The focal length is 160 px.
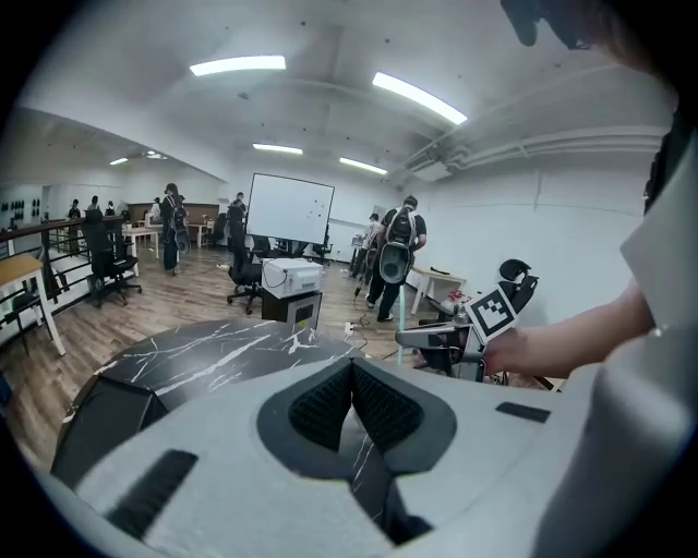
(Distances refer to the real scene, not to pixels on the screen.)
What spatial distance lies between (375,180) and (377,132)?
2.085m

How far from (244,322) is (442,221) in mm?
4093

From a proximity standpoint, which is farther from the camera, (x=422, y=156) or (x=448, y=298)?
(x=422, y=156)

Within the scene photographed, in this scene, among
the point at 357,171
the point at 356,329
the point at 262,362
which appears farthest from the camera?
the point at 357,171

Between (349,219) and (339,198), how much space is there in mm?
746

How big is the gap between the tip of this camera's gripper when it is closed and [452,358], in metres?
0.197

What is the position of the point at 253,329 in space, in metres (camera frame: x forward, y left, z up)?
(0.479, 0.308, -0.169)

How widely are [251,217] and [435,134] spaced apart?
3580mm

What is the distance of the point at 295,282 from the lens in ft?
4.084

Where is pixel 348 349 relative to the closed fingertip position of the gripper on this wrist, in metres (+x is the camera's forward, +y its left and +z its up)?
(0.388, 0.008, -0.175)

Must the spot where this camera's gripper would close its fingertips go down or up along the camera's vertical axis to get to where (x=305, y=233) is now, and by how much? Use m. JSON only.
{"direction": "up", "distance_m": 0.723}

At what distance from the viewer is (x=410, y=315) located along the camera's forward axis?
2604mm

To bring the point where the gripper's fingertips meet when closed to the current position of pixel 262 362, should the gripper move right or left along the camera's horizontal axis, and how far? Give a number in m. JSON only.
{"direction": "left", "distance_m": 0.230}

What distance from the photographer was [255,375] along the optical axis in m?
0.326

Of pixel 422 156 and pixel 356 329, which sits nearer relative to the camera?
pixel 356 329

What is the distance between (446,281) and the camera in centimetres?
319.1

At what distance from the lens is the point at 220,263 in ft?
10.350

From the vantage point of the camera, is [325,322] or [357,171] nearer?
[325,322]

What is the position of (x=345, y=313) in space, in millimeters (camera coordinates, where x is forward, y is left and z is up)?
(2267, 46, -500)

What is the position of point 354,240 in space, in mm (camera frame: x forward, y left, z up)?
(4508, -183, 1047)

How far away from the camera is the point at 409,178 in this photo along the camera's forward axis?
14.837 feet

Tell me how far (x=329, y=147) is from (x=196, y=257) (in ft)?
14.733

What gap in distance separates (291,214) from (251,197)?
0.644 meters

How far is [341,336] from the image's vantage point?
1743mm

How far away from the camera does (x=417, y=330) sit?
24.5 cm

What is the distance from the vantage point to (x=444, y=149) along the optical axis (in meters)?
2.545

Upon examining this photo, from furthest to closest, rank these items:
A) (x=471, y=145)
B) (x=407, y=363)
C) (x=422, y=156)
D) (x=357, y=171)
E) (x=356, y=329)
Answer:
(x=357, y=171) → (x=422, y=156) → (x=471, y=145) → (x=356, y=329) → (x=407, y=363)
